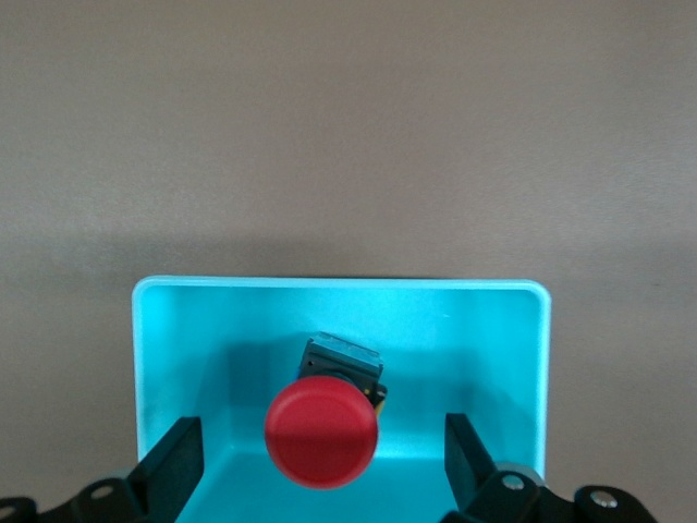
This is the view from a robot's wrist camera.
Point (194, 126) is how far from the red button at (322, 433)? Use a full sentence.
From the red button at (322, 433) to point (194, 126) it is 6.4 inches.
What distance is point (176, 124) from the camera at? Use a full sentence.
From where the picture was taken, point (176, 124) is about 8.5 inches away.
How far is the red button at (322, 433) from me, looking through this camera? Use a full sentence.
From the viewpoint of this photo, the red button at (322, 433) is 6.1 inches away.
